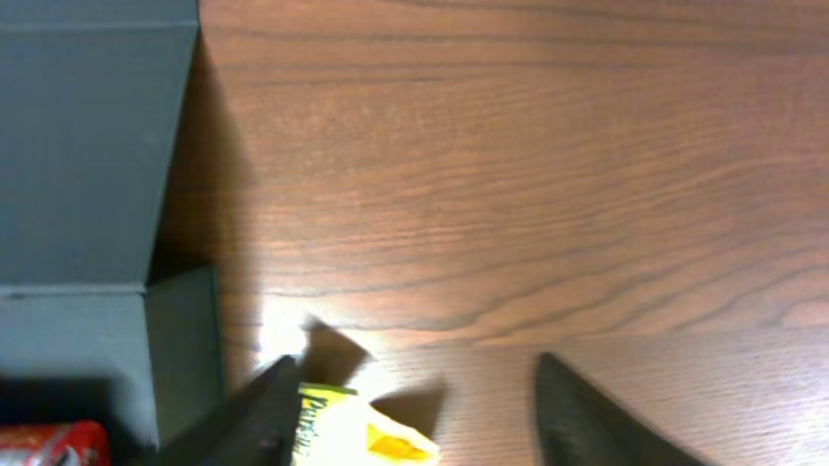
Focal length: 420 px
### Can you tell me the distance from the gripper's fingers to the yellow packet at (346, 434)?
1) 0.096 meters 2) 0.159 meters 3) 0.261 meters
3

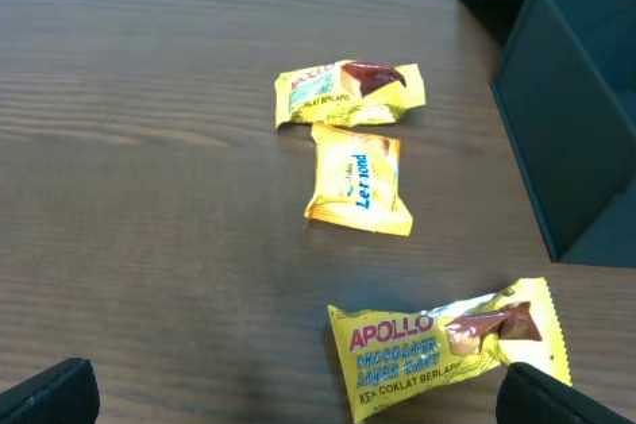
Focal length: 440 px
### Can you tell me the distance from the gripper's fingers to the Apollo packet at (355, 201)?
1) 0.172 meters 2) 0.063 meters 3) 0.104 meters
1

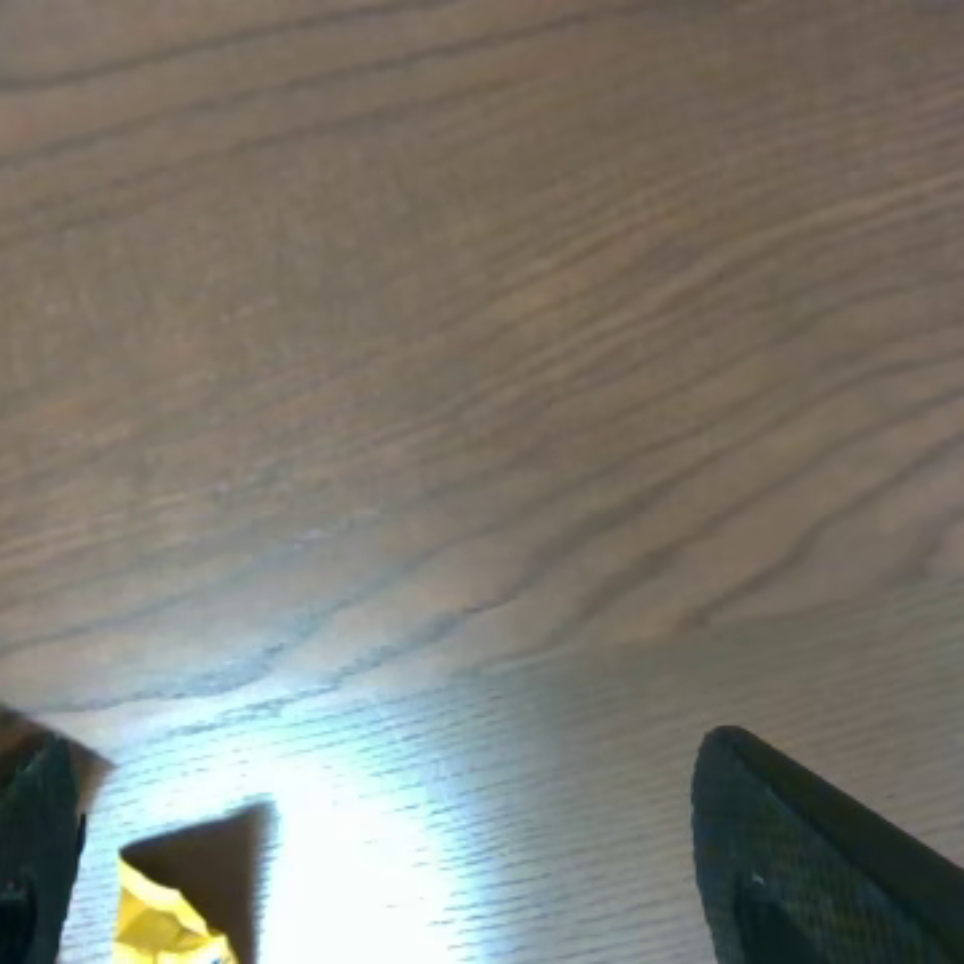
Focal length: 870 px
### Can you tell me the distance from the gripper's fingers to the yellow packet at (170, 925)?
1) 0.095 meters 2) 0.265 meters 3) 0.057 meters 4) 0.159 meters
2

